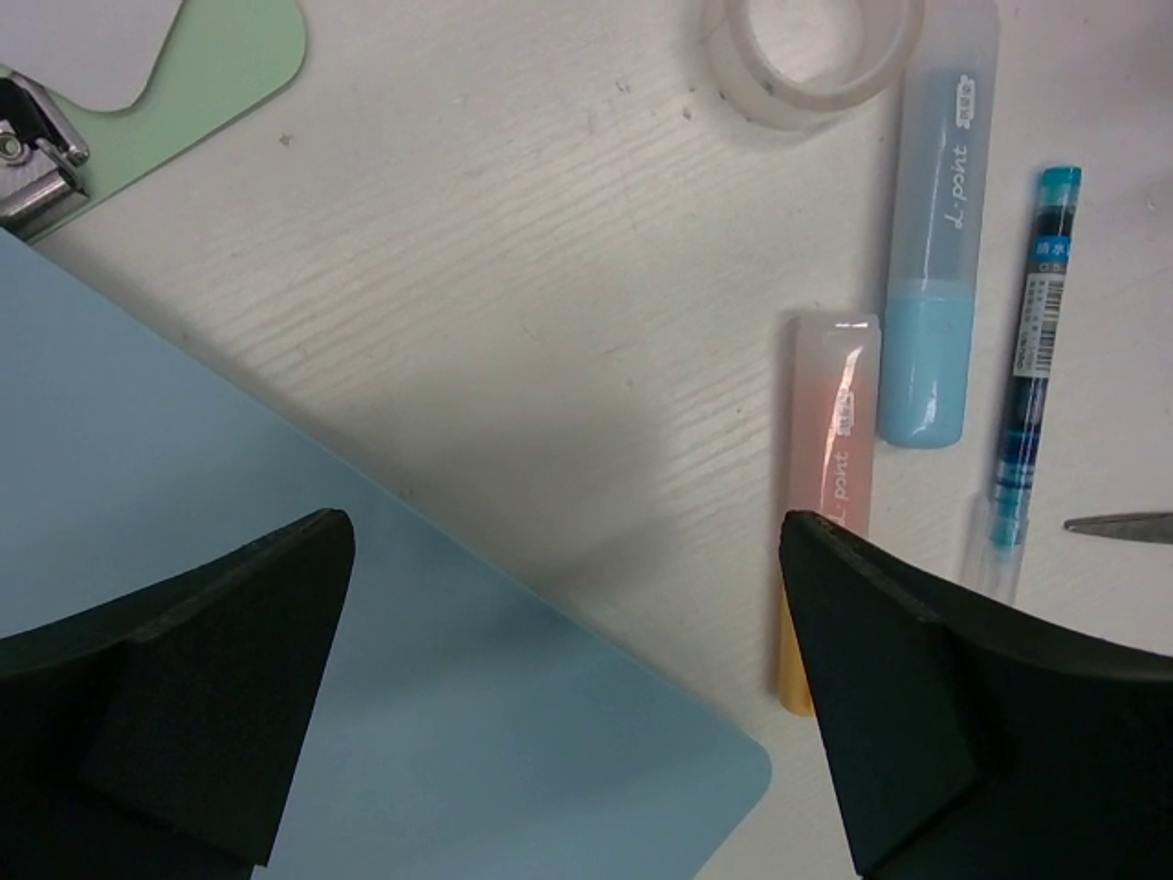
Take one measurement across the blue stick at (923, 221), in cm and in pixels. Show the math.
Real span ≈ 2.2 cm
Edges: (892, 219), (980, 227)
Span in pixels = √((980 − 892)² + (227 − 219)²) = 88 px
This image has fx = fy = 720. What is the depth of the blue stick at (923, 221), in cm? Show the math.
Depth = focal length × real span / span in pixels = 720 × 2.2 / 88 = 18.0 cm
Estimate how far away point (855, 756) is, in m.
0.110
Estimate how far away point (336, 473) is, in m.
0.178
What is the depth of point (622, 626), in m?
0.209
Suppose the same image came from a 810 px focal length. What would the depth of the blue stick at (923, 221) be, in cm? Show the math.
Depth = focal length × real span / span in pixels = 810 × 2.2 / 88 = 20.3 cm
